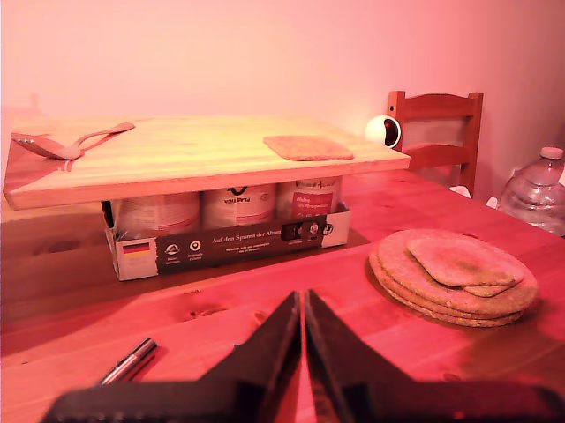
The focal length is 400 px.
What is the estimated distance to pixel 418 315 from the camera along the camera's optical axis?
45.3 cm

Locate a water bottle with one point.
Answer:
[535,198]

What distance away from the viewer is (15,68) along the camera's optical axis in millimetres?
606

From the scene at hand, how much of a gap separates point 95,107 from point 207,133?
0.25 m

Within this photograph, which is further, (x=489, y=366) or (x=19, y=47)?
(x=19, y=47)

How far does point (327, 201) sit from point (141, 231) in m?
0.24

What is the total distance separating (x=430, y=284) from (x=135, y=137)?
0.41 m

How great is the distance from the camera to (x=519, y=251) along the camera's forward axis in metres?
0.63

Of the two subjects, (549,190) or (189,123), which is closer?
(189,123)

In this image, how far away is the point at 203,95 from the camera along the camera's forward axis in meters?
0.77

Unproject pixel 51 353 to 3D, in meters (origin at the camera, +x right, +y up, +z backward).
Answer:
(-0.214, -0.120, -0.356)

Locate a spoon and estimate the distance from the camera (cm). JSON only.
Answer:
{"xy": [71, 152], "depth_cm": 42.4}

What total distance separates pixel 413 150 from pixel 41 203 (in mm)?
931

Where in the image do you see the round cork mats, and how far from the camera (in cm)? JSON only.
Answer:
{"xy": [455, 294], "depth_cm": 43.9}

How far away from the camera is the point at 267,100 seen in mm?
845

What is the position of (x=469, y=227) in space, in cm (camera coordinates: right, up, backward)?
(30.6, -1.4, -69.4)

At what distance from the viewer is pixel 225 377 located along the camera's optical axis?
0.262 feet

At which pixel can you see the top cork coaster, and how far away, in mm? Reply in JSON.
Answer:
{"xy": [307, 147], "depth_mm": 531}

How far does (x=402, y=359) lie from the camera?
386mm

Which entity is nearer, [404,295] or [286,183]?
[404,295]

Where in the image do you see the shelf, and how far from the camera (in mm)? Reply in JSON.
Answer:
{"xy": [177, 159], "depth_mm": 453}

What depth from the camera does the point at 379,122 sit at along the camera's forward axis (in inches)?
37.43
